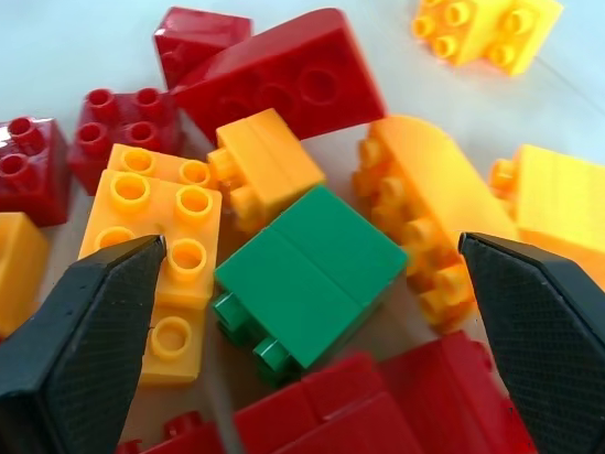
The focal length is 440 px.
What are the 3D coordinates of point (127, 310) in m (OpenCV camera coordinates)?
(-0.031, 0.015, 0.078)

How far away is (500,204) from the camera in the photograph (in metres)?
0.12

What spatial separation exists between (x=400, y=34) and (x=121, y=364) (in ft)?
0.61

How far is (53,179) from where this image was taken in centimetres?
12.8

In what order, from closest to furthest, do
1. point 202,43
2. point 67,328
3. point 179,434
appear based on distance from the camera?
point 67,328 < point 179,434 < point 202,43

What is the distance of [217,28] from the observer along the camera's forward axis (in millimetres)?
145

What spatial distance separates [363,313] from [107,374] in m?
0.06

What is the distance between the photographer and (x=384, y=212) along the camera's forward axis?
0.13 metres

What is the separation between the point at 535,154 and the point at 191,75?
0.352 ft

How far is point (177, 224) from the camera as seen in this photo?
0.364 ft

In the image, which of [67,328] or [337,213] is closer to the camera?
[67,328]

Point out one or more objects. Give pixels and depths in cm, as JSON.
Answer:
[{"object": "green block", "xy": [310, 269], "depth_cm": 10.4}]

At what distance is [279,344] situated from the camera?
96mm

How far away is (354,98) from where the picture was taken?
121mm

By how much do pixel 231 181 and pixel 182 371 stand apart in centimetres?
5.2

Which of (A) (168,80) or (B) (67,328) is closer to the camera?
(B) (67,328)

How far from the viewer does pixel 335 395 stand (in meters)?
0.09

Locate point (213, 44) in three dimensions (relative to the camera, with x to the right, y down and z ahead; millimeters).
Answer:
(-29, -60, 139)
